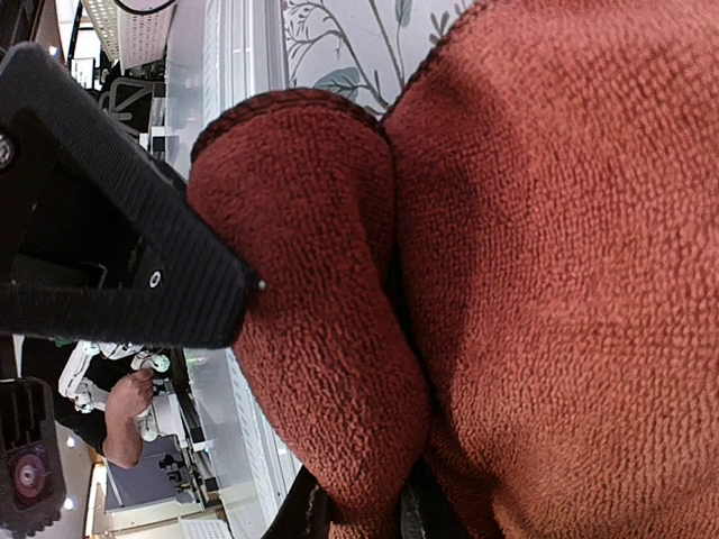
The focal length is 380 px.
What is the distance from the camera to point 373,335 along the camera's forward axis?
70mm

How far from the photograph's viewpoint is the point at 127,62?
2.113 feet

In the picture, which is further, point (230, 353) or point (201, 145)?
point (230, 353)

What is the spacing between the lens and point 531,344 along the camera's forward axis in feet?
0.203

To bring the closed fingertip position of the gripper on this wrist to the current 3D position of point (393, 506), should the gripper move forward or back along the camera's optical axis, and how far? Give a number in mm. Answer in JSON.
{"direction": "back", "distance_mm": 22}

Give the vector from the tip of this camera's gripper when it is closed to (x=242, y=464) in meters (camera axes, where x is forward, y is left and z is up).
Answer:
(0.249, 0.123, -0.149)

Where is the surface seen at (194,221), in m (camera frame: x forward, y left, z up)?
(0.062, 0.029, 0.008)

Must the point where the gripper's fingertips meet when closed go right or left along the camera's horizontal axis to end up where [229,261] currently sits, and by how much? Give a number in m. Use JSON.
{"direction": "left", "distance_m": 0.024}

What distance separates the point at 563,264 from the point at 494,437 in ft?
0.121

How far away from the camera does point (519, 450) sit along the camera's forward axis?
0.212ft

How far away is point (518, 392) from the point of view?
0.208ft

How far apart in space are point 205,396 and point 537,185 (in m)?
0.530

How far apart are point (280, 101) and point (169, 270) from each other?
42 mm

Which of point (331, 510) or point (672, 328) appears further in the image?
point (331, 510)

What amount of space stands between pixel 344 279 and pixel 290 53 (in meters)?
0.131

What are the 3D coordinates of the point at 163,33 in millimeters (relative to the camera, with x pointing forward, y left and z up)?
(615, 407, 481)

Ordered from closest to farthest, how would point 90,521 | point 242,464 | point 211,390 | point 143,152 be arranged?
point 143,152 < point 242,464 < point 211,390 < point 90,521

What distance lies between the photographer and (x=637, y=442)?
4.5 cm

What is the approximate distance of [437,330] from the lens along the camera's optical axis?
0.080 metres

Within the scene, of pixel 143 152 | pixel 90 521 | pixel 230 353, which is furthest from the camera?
pixel 90 521

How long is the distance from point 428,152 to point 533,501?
7.8 centimetres

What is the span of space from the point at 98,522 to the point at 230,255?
15.661 ft

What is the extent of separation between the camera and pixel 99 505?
293.0 centimetres

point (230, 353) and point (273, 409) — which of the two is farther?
point (230, 353)

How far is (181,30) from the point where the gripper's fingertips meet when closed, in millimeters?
594

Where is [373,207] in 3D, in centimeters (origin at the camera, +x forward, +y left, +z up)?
(8.1, -0.3, 1.3)

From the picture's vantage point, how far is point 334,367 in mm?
67
